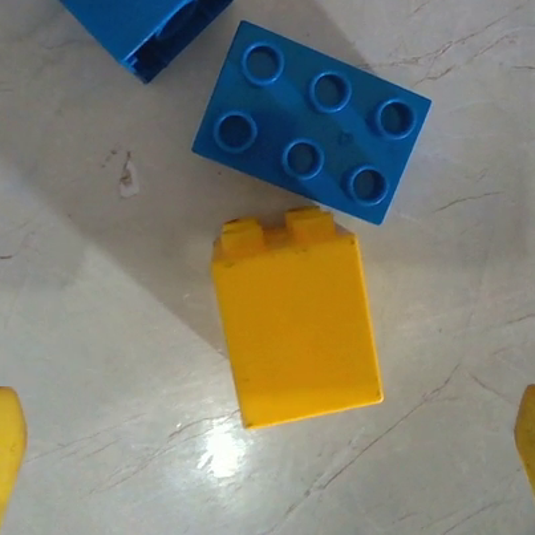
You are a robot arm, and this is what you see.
robot gripper, reach the flat blue brick at <312, 140>: which vertical image direction?
Up
In the photo, does the flat blue brick at <312, 140> sit to the right or to the left of the fingertips?
Right
Would moving the gripper ahead by 0.9 cm leave its fingertips short of the yellow brick at <298, 323>?
Yes
Should the flat blue brick at <312, 140> go down or up in the frame in order to reach the yellow brick at <298, 323>?
Down
